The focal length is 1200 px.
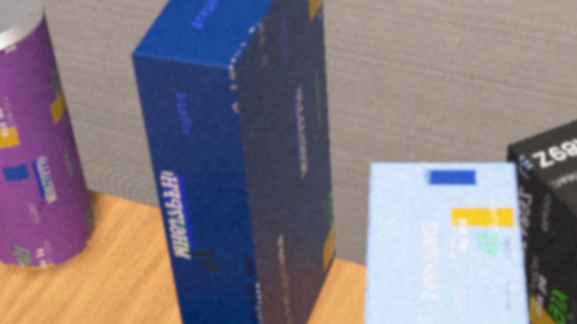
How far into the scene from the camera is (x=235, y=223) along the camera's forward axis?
43.2 centimetres

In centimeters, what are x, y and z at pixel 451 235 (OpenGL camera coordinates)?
(4.1, -1.9, -30.9)

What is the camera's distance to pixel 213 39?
39.6 cm

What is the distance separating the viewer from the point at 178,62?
390 mm

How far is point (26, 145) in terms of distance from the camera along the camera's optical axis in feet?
1.69

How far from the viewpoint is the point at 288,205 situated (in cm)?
47.1

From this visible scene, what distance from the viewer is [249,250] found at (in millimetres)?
439

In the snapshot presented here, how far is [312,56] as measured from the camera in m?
0.47

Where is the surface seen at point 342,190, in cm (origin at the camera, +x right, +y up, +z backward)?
(4.5, -2.4, -100.1)

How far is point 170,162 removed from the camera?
42.2 cm

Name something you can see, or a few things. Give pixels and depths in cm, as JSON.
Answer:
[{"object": "can", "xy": [9, 121], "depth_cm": 50.5}]
